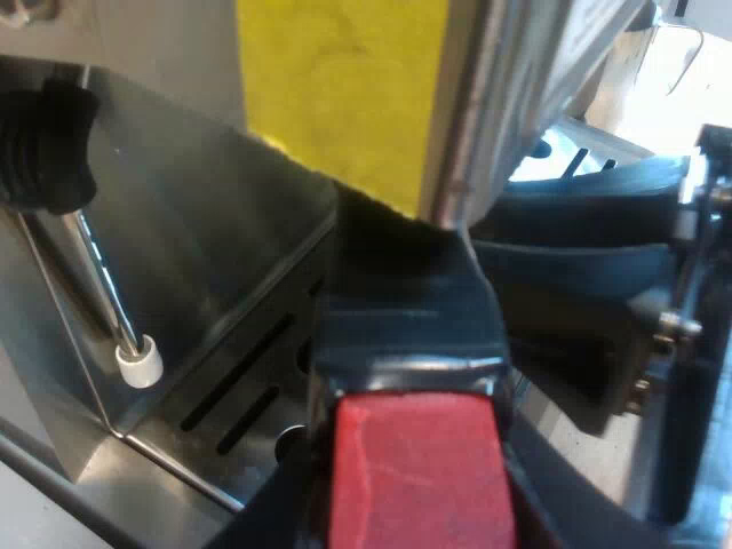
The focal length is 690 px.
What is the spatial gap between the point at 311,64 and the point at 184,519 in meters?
0.194

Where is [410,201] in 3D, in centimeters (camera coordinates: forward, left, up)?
(8.4, -0.4, 1.1)

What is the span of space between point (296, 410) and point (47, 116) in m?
0.142

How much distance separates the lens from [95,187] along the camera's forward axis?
175mm

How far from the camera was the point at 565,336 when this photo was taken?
0.557ft

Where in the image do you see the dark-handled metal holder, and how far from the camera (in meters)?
[412,310], 0.091 meters

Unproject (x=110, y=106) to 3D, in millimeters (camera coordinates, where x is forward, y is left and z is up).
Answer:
(186, 70, 49)

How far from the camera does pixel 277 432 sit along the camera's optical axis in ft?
0.839

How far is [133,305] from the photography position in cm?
22.9

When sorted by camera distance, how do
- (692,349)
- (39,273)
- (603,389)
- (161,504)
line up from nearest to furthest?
1. (692,349)
2. (603,389)
3. (39,273)
4. (161,504)

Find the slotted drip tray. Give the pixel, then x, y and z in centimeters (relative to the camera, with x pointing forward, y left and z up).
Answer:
[246, 390], at (26.8, 5.0, -3.8)

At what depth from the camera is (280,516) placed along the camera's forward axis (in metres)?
0.081

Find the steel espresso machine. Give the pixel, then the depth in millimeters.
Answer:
(173, 264), 241 millimeters

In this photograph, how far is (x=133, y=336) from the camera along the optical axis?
0.744 ft

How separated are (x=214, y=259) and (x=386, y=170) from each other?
18.8 cm

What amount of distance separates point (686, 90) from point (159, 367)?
0.507 m

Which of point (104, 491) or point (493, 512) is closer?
point (493, 512)

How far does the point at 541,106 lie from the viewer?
86 millimetres

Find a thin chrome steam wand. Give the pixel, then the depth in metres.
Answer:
(97,286), 0.206 metres

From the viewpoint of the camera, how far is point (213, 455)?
0.248 meters

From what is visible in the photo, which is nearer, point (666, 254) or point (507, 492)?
point (507, 492)
